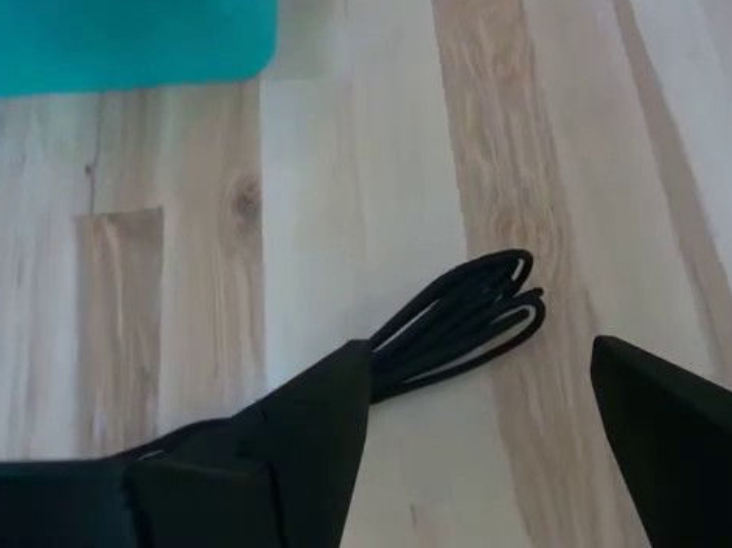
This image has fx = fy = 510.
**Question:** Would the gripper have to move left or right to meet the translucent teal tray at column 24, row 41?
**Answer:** left

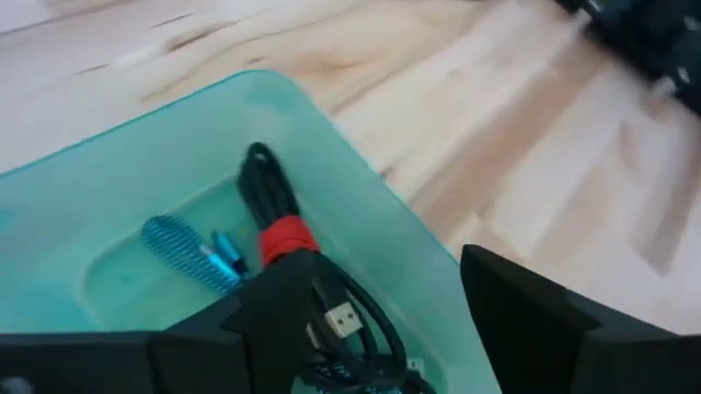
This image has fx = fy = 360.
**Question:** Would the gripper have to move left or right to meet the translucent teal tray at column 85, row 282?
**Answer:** left

